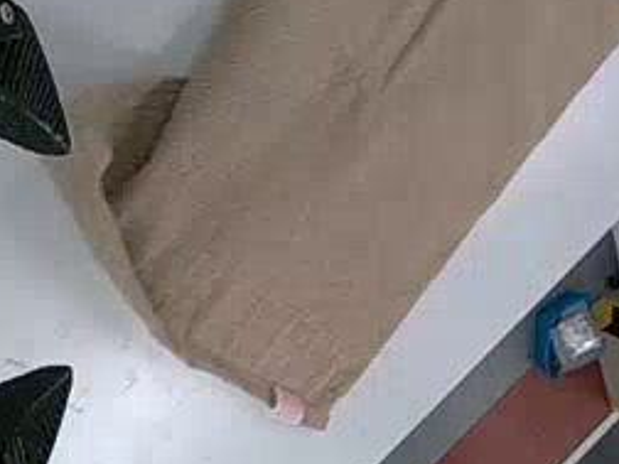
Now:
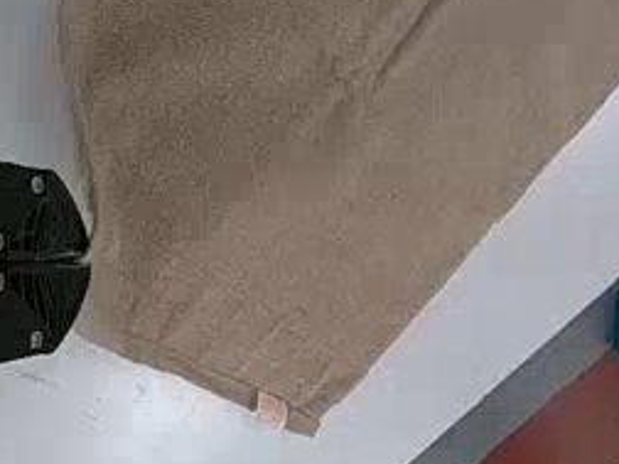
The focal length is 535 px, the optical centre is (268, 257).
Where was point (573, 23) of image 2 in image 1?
[543, 40]
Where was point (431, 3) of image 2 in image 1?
[431, 13]
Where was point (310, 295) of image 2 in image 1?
[319, 289]
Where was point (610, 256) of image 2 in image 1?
[568, 255]
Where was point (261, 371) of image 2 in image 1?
[277, 366]
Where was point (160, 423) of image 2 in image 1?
[170, 425]
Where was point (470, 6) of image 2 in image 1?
[463, 18]
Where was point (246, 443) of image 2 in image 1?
[252, 445]
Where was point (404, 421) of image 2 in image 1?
[395, 418]
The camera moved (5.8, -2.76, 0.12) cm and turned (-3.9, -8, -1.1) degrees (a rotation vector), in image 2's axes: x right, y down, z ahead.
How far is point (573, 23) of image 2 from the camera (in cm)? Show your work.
Match in image 1: (543, 40)
Lens distortion: small
Without the rotation = (543, 40) rotated by (3.9, 8, 1.1) degrees = (662, -19)
Shift in x = 662 - 573 = 89 px
Pixels from centre = 662 - 268 = 394 px
Depth = (focal length · move right - pixels from centre · move ahead) / shift = (535 · 5.8 - 394 · 0.12) / 89 = (3103 - 47.28) / 89 = 3055.72 / 89 = 34.3 cm
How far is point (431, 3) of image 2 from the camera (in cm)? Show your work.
Match in image 1: (431, 13)
Lens distortion: small
Without the rotation = (431, 13) rotated by (3.9, 8, 1.1) degrees = (530, -44)
Shift in x = 530 - 431 = 99 px
Pixels from centre = 530 - 268 = 262 px
Depth = (focal length · move right - pixels from centre · move ahead) / shift = (535 · 5.8 - 262 · 0.12) / 99 = (3103 - 31.44) / 99 = 3071.56 / 99 = 31.0 cm
